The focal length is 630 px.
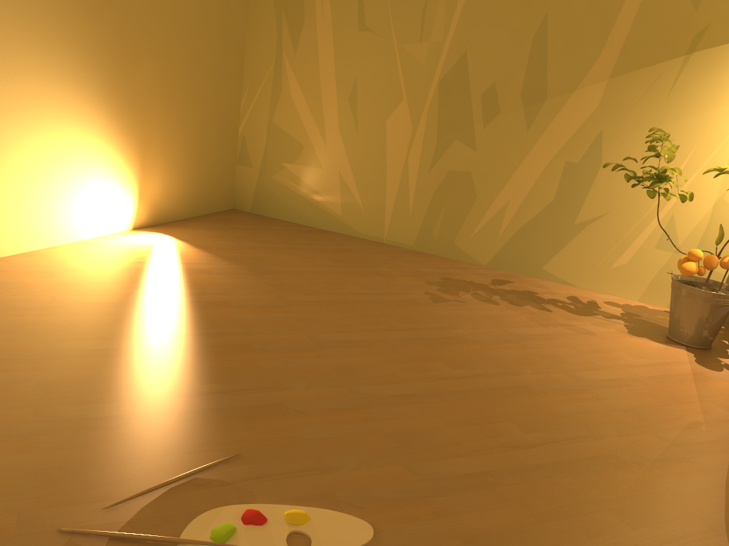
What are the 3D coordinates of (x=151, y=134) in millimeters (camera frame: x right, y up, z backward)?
(-1053, 684, -3118)

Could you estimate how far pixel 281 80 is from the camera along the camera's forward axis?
11.9ft

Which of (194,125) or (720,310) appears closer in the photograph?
(720,310)

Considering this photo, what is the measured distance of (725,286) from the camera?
2.66 meters

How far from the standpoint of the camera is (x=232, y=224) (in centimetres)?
355

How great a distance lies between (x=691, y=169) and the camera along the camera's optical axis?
2943 mm

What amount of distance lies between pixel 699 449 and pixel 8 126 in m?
2.59

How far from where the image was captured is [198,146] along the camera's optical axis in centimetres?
348

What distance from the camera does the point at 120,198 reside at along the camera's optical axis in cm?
302

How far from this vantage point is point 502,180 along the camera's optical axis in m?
3.28

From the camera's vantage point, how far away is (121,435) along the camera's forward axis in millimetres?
1445

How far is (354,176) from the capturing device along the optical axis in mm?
3591

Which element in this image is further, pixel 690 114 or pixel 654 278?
pixel 654 278

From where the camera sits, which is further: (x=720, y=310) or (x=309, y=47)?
(x=309, y=47)

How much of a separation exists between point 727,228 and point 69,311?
2817 mm

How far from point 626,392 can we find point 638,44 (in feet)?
5.67

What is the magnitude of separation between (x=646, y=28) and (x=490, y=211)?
3.64ft

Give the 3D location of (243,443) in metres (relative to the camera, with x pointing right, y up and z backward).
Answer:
(-0.28, -0.40, -1.48)

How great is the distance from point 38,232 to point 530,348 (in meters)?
2.04

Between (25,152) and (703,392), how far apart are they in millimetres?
2663

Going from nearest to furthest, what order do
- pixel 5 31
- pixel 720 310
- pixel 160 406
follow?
pixel 160 406 → pixel 5 31 → pixel 720 310

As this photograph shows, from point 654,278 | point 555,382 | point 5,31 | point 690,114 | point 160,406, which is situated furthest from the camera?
point 654,278

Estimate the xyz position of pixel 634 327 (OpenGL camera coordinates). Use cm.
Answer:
(117, -24, -274)
